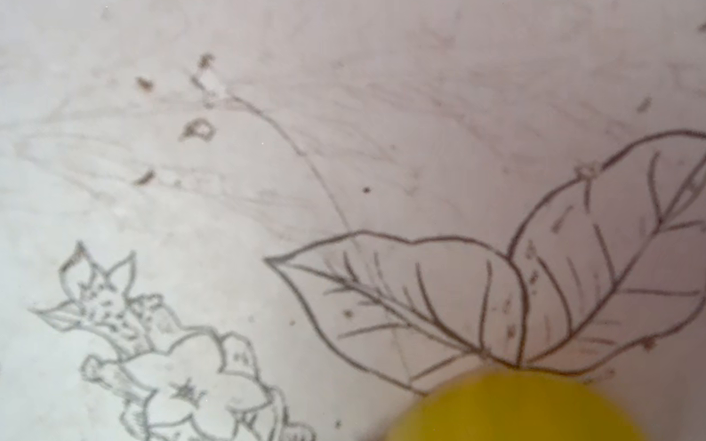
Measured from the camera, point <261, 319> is 95 mm away.
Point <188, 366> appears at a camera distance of 99 mm.
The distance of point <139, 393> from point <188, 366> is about 10 mm.
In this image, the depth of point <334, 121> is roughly 83 mm.
